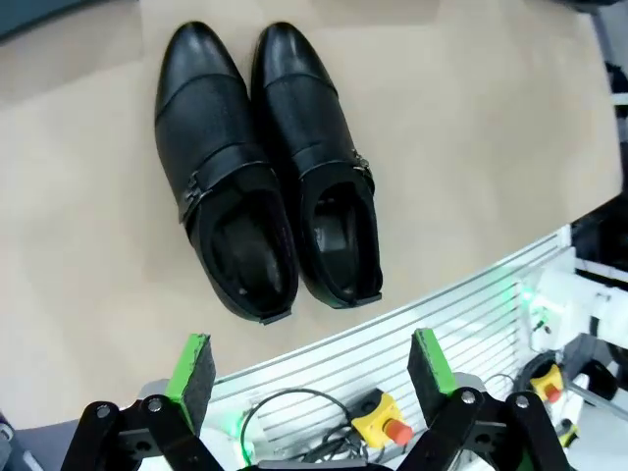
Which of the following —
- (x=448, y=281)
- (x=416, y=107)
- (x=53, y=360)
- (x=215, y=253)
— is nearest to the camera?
(x=215, y=253)

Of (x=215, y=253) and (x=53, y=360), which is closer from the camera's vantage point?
(x=215, y=253)

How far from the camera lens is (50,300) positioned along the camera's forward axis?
0.283 metres

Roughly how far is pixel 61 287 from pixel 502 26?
69.5 cm

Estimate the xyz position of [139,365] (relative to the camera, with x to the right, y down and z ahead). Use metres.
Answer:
(-0.172, 0.126, 0.325)

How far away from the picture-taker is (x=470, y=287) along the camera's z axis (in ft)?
2.152

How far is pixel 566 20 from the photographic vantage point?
49.8 centimetres

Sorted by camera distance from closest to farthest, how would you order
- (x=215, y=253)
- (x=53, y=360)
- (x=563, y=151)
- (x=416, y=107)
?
1. (x=215, y=253)
2. (x=53, y=360)
3. (x=416, y=107)
4. (x=563, y=151)

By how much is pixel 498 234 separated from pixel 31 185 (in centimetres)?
60.4

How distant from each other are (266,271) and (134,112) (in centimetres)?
19.5

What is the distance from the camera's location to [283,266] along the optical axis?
0.271m

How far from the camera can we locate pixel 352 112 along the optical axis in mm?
378

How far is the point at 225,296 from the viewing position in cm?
26.9

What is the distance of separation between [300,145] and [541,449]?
0.250 m

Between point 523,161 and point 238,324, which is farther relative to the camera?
point 523,161

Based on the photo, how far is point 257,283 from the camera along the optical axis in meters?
0.273

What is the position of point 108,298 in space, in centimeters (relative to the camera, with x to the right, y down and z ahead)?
(-19.2, 5.4, 30.6)

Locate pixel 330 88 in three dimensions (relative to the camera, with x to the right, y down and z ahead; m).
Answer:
(0.021, -0.139, 0.301)

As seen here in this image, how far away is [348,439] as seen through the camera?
56.7cm

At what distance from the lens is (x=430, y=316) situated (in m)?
0.637

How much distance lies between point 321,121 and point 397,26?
22.9 cm

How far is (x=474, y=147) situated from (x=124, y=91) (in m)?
0.444
